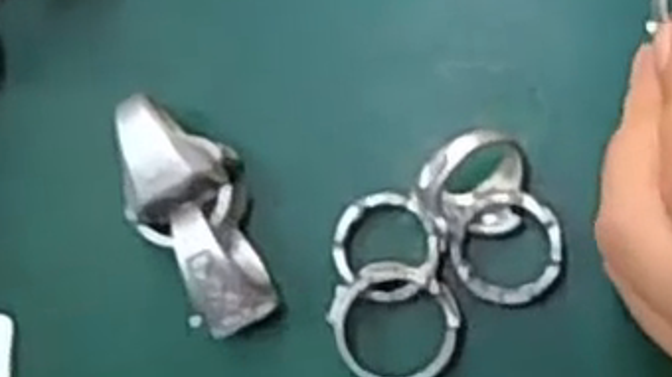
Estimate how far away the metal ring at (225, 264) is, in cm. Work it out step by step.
Edges: (189, 204), (247, 333)
Physical span ≈ 3.0 cm
Span in the image = √((247 − 189)² + (333 − 204)²) = 141 px
Focal length ≈ 1300 px
Distance = focal length × physical span ÷ span in the image = 1300 × 3.0 ÷ 141 = 27.7 cm
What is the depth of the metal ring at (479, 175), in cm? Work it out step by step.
Edges: (419, 194), (524, 152)
Physical span ≈ 2.4 cm
Span in the image = √((524 − 419)² + (194 − 152)²) = 113 px
Distance = focal length × physical span ÷ span in the image = 1300 × 2.4 ÷ 113 = 27.6 cm
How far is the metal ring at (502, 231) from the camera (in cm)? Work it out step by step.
Edges: (447, 250), (567, 250)
Physical span ≈ 2.6 cm
Span in the image = 567 − 447 = 120 px
Distance = focal length × physical span ÷ span in the image = 1300 × 2.6 ÷ 120 = 28.2 cm
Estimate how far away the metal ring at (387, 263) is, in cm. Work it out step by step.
Edges: (389, 191), (389, 302)
Physical span ≈ 2.4 cm
Span in the image = 302 − 191 = 111 px
Distance = focal length × physical span ÷ span in the image = 1300 × 2.4 ÷ 111 = 28.1 cm
